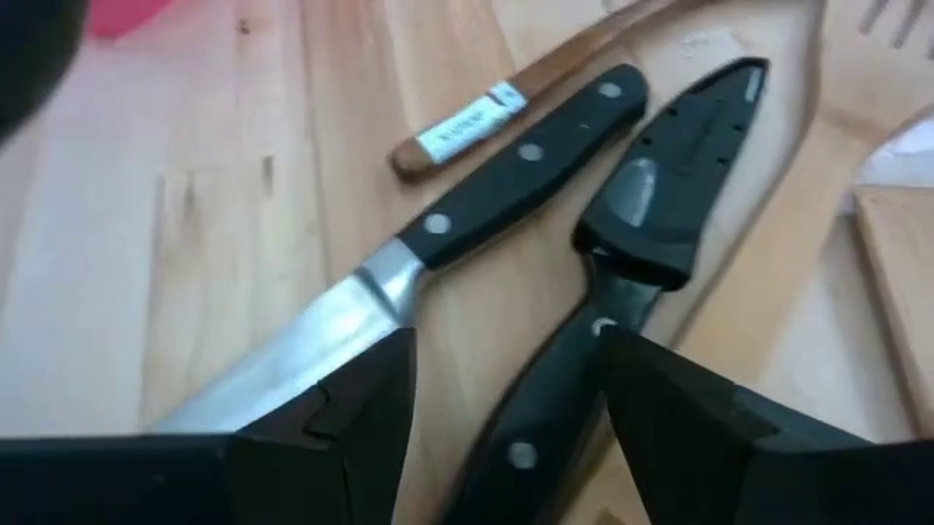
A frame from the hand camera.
[request] what's the in-plane offset to the black-handled knife at (637, 232) from the tool tip's line
Answer in cm.
[reply] 3.6 cm to the right and 1.9 cm up.
[request] what's the in-plane offset to the pale wooden spatula at (877, 31) from the tool tip's line
Answer in cm.
[reply] 14.8 cm to the right and 7.9 cm up.
[request] In this picture, how far from the camera is the black-handled knife at (637, 232) (cm)?
[reply] 13.2 cm.
